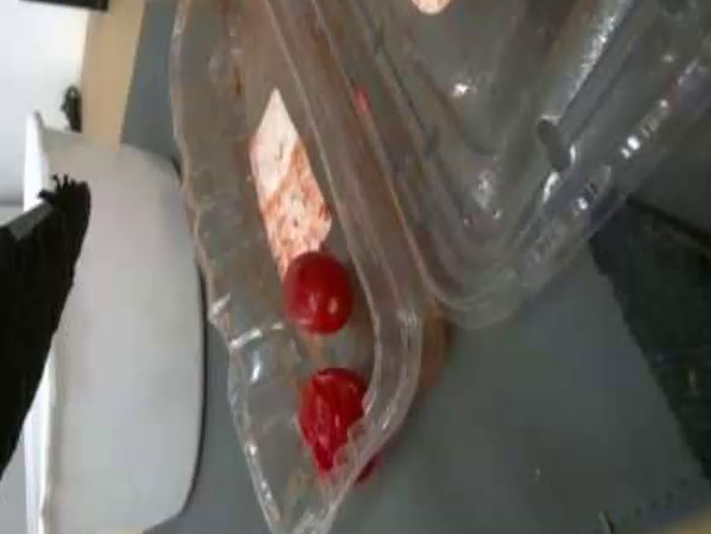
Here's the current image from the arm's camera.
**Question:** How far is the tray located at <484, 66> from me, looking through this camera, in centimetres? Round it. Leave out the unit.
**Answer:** 16

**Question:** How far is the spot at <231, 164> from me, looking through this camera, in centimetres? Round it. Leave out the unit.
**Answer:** 27

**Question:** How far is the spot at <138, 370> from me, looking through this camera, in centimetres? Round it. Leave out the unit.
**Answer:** 32

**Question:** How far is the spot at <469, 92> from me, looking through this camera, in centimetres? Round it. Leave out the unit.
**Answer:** 16

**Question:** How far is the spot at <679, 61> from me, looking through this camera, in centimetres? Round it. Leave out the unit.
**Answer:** 12

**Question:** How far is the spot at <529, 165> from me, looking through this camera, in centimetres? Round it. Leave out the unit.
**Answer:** 15

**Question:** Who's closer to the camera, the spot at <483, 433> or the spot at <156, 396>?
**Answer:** spot at <483, 433>

